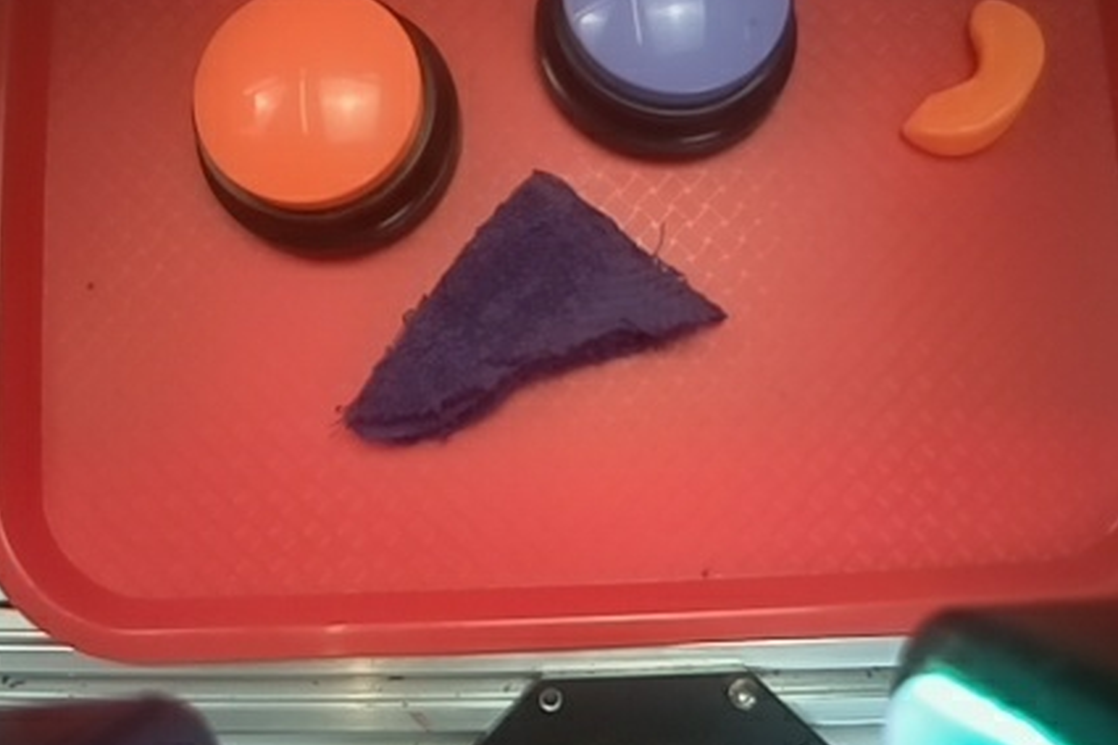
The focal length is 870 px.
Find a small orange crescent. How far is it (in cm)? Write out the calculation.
Location: (979, 82)
Edges: (939, 156), (1026, 12)
Apparent size = sqrt((1026 - 939)^2 + (156 - 12)^2) = 168 px
True size ≈ 5.8 cm
Depth = focal length * true size / apparent size = 870 * 5.8 / 168 = 30.0 cm
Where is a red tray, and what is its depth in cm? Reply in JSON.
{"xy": [564, 609], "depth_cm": 27.4}
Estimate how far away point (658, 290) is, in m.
0.272
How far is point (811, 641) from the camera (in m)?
0.277
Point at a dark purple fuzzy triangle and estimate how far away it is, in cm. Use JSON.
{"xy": [522, 309], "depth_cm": 26.7}
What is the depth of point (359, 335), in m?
0.285
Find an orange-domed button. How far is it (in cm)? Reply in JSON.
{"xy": [316, 106], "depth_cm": 25.2}
